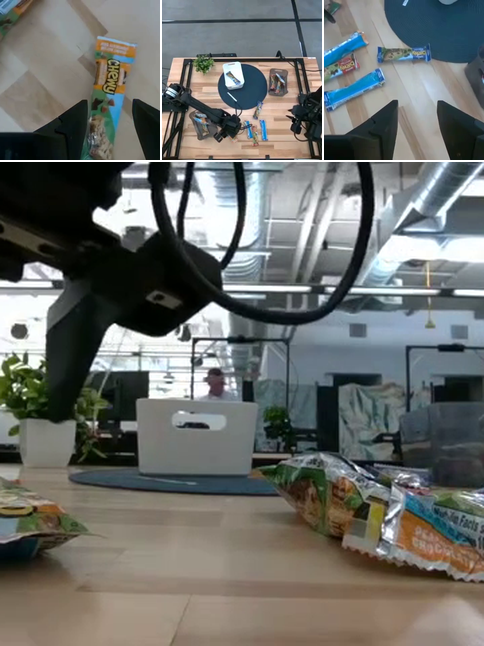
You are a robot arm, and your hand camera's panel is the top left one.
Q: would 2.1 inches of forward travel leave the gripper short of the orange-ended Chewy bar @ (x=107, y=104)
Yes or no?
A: no
